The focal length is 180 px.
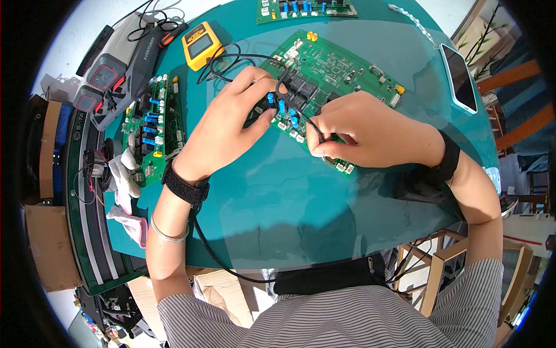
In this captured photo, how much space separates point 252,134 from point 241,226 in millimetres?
127

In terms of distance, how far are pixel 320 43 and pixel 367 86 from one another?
108 mm

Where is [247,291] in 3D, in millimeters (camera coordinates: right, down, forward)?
(-288, 773, 986)

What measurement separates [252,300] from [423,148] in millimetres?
1312

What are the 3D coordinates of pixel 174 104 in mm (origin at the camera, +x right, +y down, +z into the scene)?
(-214, -132, 255)

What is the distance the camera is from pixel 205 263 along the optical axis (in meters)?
0.26

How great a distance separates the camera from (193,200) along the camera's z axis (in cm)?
16.8

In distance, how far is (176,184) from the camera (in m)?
0.16

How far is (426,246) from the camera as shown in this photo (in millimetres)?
801

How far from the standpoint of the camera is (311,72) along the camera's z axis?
0.744ft

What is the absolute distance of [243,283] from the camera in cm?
96.7

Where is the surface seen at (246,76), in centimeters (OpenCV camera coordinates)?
(-4.9, -11.0, 16.9)

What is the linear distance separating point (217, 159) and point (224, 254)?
14.9 centimetres

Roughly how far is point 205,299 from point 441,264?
38.53 inches

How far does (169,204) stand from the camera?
170 millimetres

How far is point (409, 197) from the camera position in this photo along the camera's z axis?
180 millimetres

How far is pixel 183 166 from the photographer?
0.17 m

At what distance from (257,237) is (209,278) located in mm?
643
